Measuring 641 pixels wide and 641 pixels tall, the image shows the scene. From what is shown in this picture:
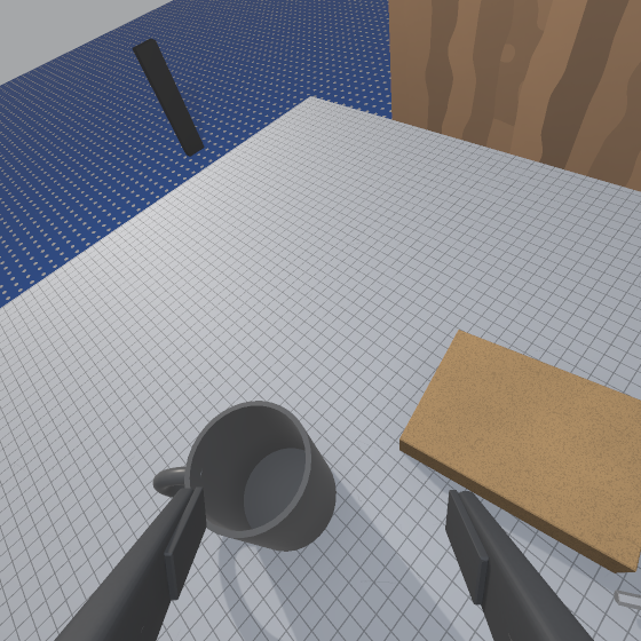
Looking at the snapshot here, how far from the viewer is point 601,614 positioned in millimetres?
208

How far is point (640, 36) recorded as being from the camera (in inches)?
18.04

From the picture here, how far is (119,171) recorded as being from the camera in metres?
1.983

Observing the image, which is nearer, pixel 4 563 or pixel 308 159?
pixel 4 563

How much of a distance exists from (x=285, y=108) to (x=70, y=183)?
121.0cm

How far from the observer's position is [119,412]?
338 millimetres

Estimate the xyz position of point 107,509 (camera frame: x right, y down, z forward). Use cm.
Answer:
(-16.4, 14.5, 29.1)

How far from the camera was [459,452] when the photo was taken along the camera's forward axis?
0.242 metres

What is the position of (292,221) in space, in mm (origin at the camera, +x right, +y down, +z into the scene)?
(-33, -116, 445)

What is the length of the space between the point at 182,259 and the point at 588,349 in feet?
1.340

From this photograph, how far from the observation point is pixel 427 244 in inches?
15.19

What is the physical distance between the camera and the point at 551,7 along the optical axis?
19.65 inches

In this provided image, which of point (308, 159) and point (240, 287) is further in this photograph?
point (308, 159)

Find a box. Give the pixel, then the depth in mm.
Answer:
[536, 446], 236 mm

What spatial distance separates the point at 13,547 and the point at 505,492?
35.6cm

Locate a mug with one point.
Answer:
(258,477)

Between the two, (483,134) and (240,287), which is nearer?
(240,287)

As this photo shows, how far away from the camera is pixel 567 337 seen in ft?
0.993

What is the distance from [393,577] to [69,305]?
42.5cm
